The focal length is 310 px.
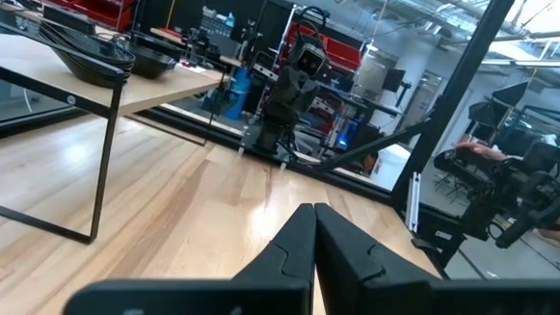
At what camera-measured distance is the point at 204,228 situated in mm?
417

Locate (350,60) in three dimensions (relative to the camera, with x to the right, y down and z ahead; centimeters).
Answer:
(100.2, -138.4, 445.2)

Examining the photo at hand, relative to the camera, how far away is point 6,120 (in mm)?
459

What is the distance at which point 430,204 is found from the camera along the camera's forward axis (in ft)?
2.79

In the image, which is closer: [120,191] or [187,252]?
[187,252]

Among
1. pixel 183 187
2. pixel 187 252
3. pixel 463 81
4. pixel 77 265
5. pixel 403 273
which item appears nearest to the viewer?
pixel 403 273

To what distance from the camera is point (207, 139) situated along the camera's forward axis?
752mm

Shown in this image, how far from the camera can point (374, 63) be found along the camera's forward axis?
4.22 m

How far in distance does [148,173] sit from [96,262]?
0.21 metres

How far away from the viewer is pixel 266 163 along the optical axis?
750 millimetres

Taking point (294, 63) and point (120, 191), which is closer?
point (120, 191)

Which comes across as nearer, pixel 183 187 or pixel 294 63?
pixel 183 187

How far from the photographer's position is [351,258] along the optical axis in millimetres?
66

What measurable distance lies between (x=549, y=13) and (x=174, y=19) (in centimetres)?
466.1

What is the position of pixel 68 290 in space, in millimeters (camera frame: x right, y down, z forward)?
(-181, 114, 265)

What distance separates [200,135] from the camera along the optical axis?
75.6 cm

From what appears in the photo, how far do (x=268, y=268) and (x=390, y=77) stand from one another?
4.51m

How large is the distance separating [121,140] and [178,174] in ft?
0.46

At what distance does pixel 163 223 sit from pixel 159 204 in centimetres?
4.4

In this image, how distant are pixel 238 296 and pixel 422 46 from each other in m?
4.93

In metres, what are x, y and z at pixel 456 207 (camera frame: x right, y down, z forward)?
(0.504, 0.143, 0.872)

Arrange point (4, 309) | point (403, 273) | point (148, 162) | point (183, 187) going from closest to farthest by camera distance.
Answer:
point (403, 273)
point (4, 309)
point (183, 187)
point (148, 162)

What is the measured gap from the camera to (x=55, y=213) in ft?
1.13
